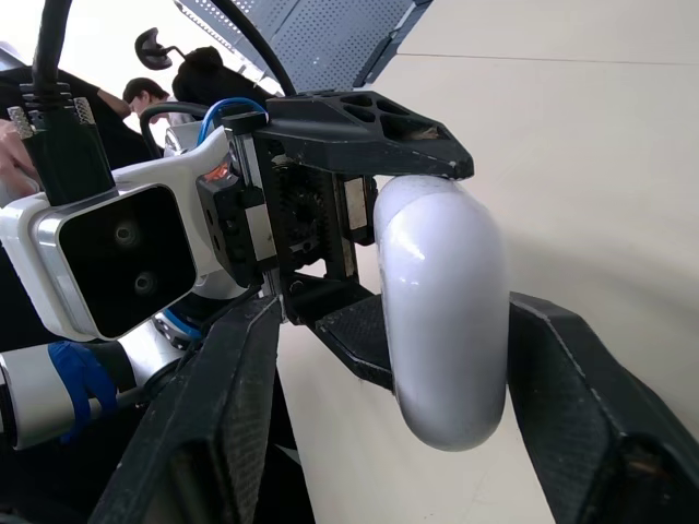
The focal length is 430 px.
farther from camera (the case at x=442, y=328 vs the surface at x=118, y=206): The surface at x=118, y=206.
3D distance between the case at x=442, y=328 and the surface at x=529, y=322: 0.02 m.
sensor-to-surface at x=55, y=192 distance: 0.12 m.
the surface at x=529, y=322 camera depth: 0.08 m.
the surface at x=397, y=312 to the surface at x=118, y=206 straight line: 0.10 m.
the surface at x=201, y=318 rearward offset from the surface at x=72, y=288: 0.18 m.
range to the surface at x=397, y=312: 0.07 m.
